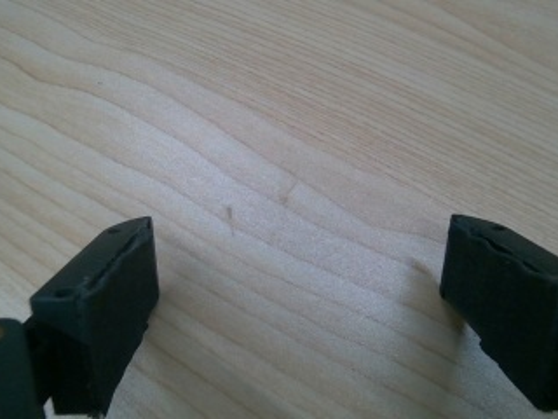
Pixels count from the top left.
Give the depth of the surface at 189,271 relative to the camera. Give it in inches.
4 inches
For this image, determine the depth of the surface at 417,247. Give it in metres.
0.11 metres
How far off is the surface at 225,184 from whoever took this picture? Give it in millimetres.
119 millimetres
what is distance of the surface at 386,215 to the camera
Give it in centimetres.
12 centimetres
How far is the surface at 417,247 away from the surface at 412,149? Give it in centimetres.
4 centimetres
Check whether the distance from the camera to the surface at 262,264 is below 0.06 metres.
nope
